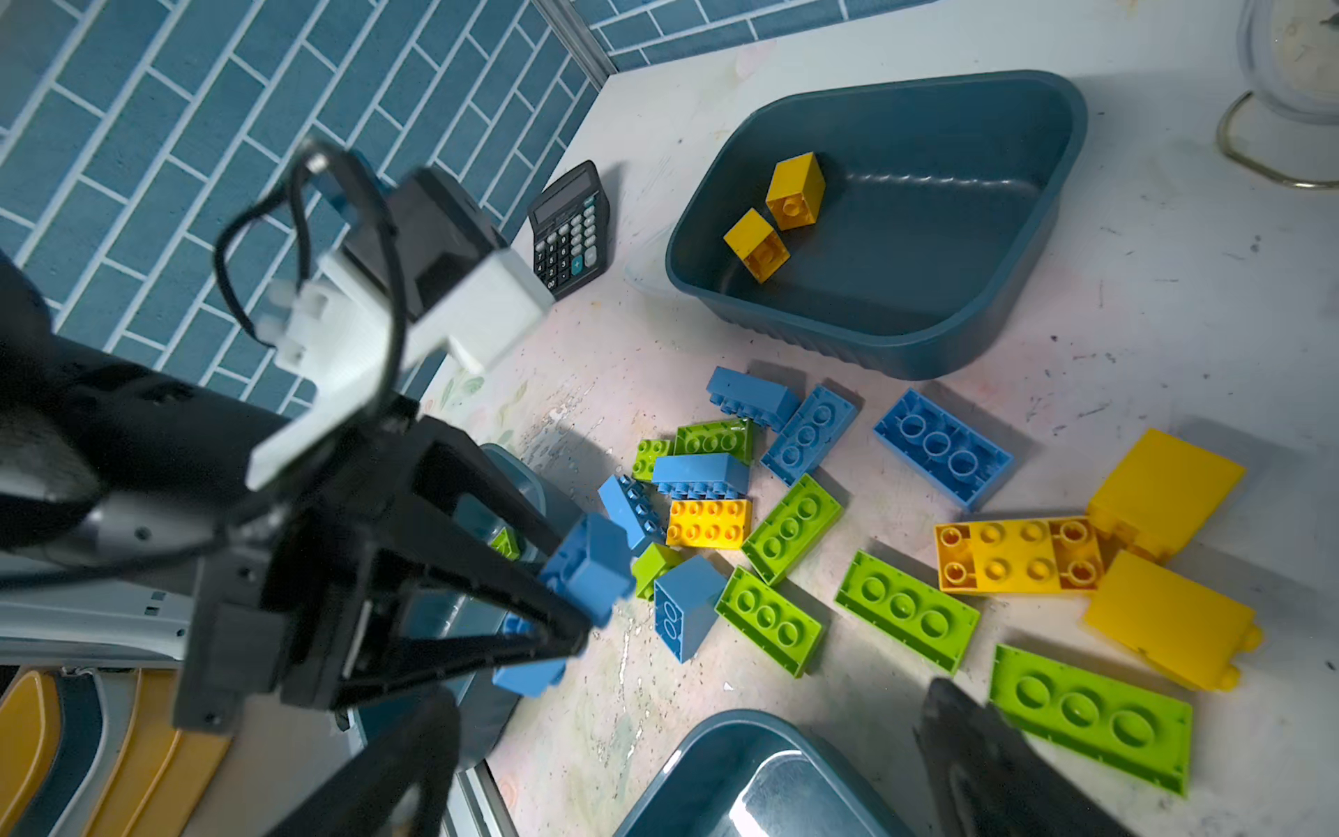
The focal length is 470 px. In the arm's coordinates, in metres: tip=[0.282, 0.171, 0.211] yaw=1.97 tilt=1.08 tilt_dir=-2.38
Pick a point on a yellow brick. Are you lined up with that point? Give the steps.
Yellow brick: at (1178, 623)
Going straight down, the gripper lands at: (892, 712)
Gap right in the image: about 0.115 m
Gap up in the image: about 0.025 m
Image right, in the arm's axes = (cos(yaw), sin(yaw)) = (cos(1.97), sin(1.97)) = (-0.389, 0.921)
Image up, in the arm's axes = (-sin(yaw), cos(yaw)) = (-0.921, -0.389)
Move = gap right * image right + gap up * image up = 0.115 * (-0.389, 0.921) + 0.025 * (-0.921, -0.389) = (-0.068, 0.096) m
Target = tip + move = (0.282, 0.171) + (-0.068, 0.096) = (0.214, 0.267) m
Length of the move = sqrt((-0.068)^2 + 0.096^2) = 0.118 m
Lined up (within 0.02 m)? 0.118 >= 0.02, so no
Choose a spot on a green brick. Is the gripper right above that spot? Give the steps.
Green brick: at (1123, 725)
Going straight down, the gripper lands at: (892, 712)
Gap right in the image: about 0.090 m
Gap up in the image: about -0.005 m
Image right, in the arm's axes = (cos(yaw), sin(yaw)) = (cos(1.97), sin(1.97)) = (-0.389, 0.921)
Image up, in the arm's axes = (-sin(yaw), cos(yaw)) = (-0.921, -0.389)
Move = gap right * image right + gap up * image up = 0.090 * (-0.389, 0.921) + (-0.005) * (-0.921, -0.389) = (-0.030, 0.085) m
Target = tip + move = (0.282, 0.171) + (-0.030, 0.085) = (0.252, 0.256) m
Length of the move = sqrt((-0.030)^2 + 0.085^2) = 0.090 m
Lined up (within 0.02 m)? 0.090 >= 0.02, so no
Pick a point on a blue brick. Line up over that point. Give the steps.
Blue brick: at (950, 455)
Going straight down, the gripper lands at: (892, 712)
Gap right in the image: about 0.059 m
Gap up in the image: about 0.113 m
Image right, in the arm's axes = (cos(yaw), sin(yaw)) = (cos(1.97), sin(1.97)) = (-0.389, 0.921)
Image up, in the arm's axes = (-sin(yaw), cos(yaw)) = (-0.921, -0.389)
Move = gap right * image right + gap up * image up = 0.059 * (-0.389, 0.921) + 0.113 * (-0.921, -0.389) = (-0.127, 0.010) m
Target = tip + move = (0.282, 0.171) + (-0.127, 0.010) = (0.155, 0.181) m
Length of the move = sqrt((-0.127)^2 + 0.010^2) = 0.127 m
Lined up to begin with (within 0.02 m)? 0.127 >= 0.02, so no
